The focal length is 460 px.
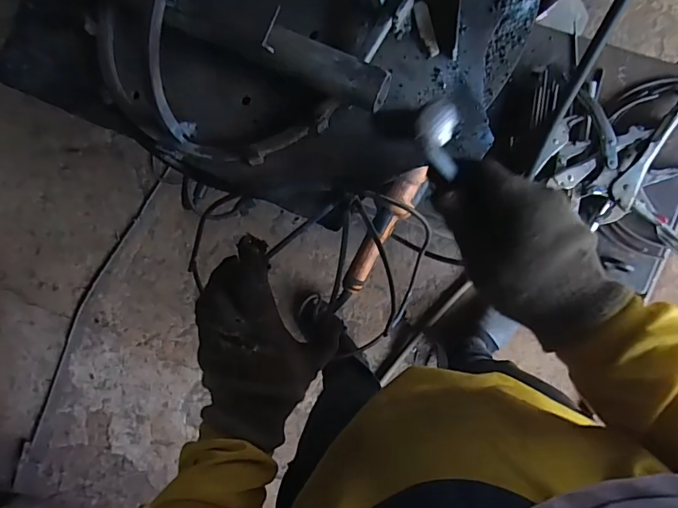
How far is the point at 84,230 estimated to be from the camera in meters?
1.293

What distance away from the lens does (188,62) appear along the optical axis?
0.390 metres

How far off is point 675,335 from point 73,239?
4.584ft

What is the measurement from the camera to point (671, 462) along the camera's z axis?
10.52 inches

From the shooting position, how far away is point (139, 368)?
4.265 ft

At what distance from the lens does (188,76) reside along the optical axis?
39.5 centimetres

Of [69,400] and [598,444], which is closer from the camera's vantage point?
[598,444]

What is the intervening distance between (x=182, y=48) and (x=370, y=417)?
0.334 m

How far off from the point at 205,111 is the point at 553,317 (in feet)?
1.045

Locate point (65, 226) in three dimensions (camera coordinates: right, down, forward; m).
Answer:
(-0.769, -0.078, 1.295)

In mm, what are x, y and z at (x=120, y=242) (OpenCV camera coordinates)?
(-608, -32, 1280)

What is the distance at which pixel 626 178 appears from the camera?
2.031 feet

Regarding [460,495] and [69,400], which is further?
[69,400]

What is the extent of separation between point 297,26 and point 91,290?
115.0cm

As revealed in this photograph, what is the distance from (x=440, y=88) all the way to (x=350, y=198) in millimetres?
118

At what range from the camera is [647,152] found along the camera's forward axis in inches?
24.42

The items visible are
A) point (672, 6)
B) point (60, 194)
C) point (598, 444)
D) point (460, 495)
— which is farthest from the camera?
point (60, 194)

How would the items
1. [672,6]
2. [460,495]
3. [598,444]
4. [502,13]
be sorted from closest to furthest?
[460,495] → [598,444] → [502,13] → [672,6]

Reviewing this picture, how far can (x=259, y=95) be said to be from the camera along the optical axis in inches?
15.28

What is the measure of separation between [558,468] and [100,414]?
137.0cm

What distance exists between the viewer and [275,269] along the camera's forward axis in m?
1.251

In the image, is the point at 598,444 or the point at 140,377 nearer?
the point at 598,444

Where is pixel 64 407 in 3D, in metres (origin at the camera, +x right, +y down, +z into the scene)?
(-0.779, 0.437, 1.310)
